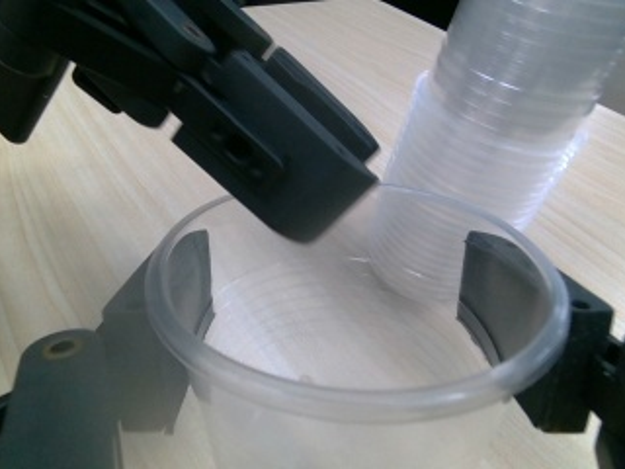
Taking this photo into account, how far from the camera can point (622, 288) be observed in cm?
24.9

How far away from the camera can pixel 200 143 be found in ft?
0.292

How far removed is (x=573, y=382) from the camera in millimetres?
76

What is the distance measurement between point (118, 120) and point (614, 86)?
1518mm

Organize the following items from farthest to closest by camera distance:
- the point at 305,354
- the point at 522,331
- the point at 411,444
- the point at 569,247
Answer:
the point at 569,247 > the point at 305,354 > the point at 522,331 > the point at 411,444

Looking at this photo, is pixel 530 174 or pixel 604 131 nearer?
pixel 530 174

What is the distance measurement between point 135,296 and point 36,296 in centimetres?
13.8

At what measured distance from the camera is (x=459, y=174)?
0.167m

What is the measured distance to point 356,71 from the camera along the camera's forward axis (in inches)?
16.23

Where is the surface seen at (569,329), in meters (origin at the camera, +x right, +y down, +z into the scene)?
(0.044, 0.016, 0.073)

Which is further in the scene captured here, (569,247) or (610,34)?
(569,247)

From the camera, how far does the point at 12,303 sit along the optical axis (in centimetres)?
17.8

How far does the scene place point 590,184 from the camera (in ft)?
1.076

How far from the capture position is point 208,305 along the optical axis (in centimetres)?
12.7

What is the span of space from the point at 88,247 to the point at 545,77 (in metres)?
0.208

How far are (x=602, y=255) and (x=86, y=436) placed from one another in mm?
302

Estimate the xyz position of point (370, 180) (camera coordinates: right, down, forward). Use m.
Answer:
(0.010, -0.009, 0.075)
